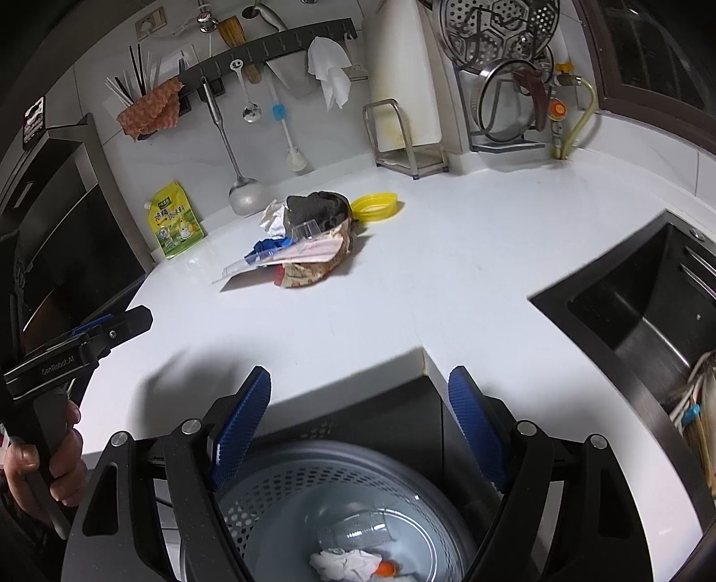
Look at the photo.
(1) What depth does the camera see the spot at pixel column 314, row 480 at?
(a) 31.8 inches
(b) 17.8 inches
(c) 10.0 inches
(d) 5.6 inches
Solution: (c) 10.0 inches
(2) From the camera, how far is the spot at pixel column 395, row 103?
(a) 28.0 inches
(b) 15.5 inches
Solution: (b) 15.5 inches
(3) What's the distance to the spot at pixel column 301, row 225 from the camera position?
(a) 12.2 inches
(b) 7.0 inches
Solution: (a) 12.2 inches
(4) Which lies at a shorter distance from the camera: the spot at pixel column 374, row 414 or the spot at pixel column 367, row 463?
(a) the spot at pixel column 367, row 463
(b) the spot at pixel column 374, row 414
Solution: (a) the spot at pixel column 367, row 463
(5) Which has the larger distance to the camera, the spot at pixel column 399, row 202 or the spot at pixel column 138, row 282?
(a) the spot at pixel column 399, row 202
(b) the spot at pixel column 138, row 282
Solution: (b) the spot at pixel column 138, row 282
